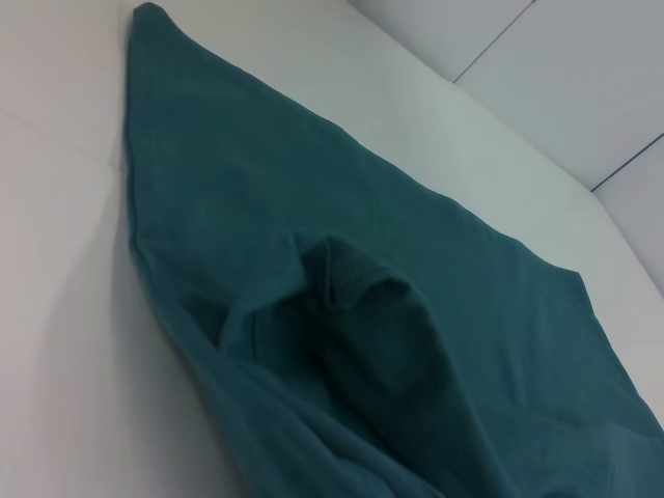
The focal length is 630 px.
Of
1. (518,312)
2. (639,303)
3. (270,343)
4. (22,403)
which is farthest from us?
(639,303)

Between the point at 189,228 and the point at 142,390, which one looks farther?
the point at 189,228

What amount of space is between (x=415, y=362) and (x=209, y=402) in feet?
0.33

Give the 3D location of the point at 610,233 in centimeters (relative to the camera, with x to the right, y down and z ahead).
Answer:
(45.9, -3.2, 102.6)

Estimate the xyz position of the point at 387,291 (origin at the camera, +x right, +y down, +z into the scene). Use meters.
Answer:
(0.030, 0.018, 0.307)

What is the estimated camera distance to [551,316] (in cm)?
58.6

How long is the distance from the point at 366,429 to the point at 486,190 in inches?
18.58

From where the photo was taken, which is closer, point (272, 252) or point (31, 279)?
point (31, 279)

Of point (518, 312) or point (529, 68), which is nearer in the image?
point (518, 312)

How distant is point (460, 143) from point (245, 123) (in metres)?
0.41

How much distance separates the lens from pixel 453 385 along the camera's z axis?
293mm

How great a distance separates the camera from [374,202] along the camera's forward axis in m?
0.49

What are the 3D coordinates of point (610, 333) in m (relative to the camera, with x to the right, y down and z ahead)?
(0.304, 0.085, 0.681)

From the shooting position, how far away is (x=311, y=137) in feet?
1.58

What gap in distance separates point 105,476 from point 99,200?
0.13 m

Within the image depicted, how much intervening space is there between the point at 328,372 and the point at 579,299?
0.45 m

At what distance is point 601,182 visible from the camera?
1.14 metres

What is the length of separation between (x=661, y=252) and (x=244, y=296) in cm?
91.6

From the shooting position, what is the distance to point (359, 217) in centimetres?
45.5

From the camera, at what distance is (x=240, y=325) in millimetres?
291

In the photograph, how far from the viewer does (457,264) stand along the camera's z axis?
521 mm

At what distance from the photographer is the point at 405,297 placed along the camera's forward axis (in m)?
0.30

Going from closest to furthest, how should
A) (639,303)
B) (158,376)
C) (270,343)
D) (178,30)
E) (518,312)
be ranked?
(158,376) < (270,343) < (178,30) < (518,312) < (639,303)
